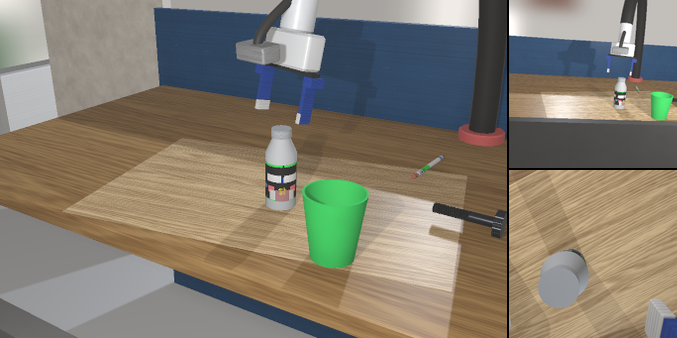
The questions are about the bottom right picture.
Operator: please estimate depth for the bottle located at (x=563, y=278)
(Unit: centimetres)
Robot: 10.1 centimetres.
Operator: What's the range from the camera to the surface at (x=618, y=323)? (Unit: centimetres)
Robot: 23.9 centimetres.
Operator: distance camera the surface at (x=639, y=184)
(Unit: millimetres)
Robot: 226 millimetres.
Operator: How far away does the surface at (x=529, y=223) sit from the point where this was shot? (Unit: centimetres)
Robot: 21.4 centimetres.
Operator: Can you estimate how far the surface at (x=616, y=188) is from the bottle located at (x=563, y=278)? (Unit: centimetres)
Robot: 17.9 centimetres.
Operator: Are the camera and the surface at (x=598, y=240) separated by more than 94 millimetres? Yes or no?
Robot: Yes.
